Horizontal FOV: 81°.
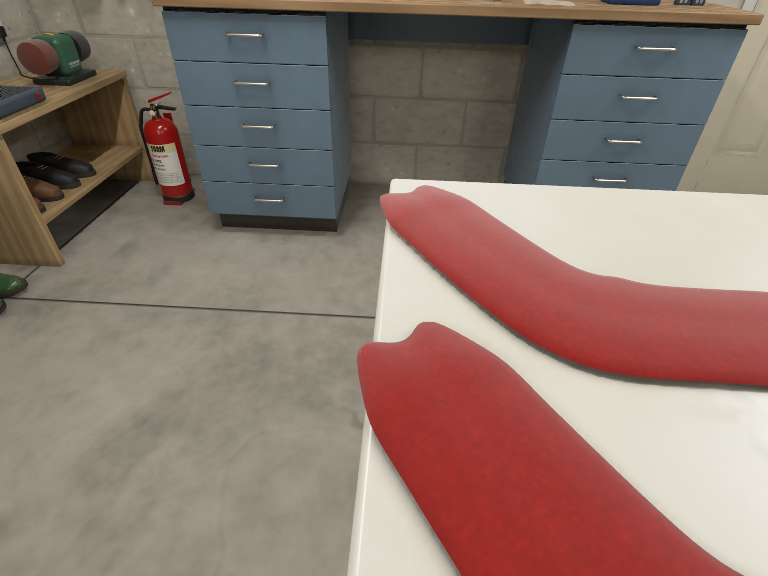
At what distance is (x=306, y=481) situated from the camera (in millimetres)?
1103

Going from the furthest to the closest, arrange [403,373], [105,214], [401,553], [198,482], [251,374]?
1. [105,214]
2. [251,374]
3. [198,482]
4. [403,373]
5. [401,553]

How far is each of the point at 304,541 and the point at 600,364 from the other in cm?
94.8

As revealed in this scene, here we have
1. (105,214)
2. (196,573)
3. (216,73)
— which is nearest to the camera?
(196,573)

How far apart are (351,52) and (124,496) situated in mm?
1929

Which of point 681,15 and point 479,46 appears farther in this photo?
point 479,46

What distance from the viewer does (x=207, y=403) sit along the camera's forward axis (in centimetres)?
128.1

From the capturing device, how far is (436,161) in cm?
236.4

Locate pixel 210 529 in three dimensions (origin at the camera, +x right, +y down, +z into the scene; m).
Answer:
(-0.389, 0.542, 1.009)

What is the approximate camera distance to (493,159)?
234.0cm

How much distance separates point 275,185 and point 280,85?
39.4 centimetres

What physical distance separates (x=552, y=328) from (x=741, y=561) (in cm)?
13.4

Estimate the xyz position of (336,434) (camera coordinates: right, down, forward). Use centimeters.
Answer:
(-12.8, 39.4, 121.0)

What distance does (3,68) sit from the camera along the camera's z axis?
192.1 cm

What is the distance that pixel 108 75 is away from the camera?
6.610 feet

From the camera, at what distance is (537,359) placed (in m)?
0.266

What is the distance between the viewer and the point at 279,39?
1518mm

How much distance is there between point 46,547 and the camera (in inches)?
38.30

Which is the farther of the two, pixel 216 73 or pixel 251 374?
pixel 216 73

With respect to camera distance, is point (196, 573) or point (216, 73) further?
point (216, 73)

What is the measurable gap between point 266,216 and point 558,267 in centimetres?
183.7

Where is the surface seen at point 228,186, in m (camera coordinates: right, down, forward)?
(-0.644, -0.420, 1.863)

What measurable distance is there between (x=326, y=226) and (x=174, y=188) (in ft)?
2.606
